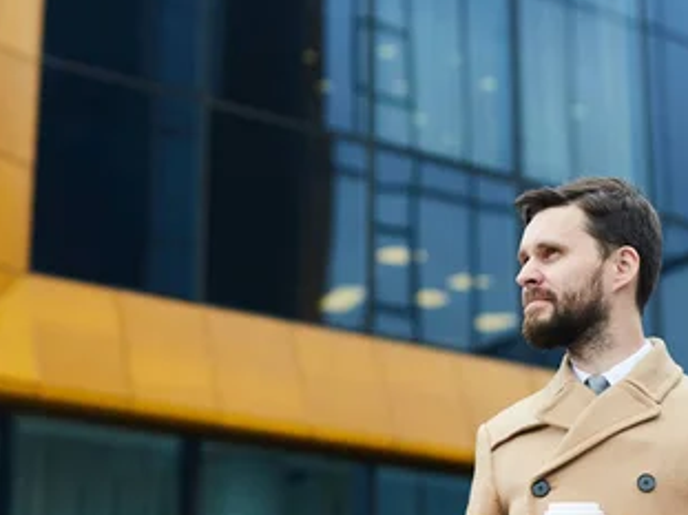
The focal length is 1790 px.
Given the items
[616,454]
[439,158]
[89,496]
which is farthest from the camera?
[439,158]

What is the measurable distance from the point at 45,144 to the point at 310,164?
2.30 meters

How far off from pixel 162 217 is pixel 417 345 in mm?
2337

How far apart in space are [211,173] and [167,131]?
461 mm

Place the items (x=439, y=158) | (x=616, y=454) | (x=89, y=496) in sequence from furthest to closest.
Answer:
(x=439, y=158) > (x=89, y=496) > (x=616, y=454)

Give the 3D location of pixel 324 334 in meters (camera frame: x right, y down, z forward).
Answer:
(-0.15, 0.59, 13.51)

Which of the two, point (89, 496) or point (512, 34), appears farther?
point (512, 34)

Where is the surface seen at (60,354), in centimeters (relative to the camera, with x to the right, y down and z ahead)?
(-187, 65, 1191)

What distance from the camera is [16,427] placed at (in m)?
12.2

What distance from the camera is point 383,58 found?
48.7 feet

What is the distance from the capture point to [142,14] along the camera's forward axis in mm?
13558

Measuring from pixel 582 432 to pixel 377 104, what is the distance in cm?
1128

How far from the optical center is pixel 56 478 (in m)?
12.4

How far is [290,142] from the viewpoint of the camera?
46.0 feet

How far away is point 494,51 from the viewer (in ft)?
51.6

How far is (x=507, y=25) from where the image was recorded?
52.3 feet

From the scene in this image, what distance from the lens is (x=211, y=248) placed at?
13.3 m

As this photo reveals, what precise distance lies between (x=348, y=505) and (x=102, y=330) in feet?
8.47

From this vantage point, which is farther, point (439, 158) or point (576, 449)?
point (439, 158)

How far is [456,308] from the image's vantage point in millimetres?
14548

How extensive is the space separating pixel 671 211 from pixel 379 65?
11.8ft

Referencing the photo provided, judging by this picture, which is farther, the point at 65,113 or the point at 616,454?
the point at 65,113

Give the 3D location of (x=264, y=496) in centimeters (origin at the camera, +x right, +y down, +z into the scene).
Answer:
(-59, 178, 1333)
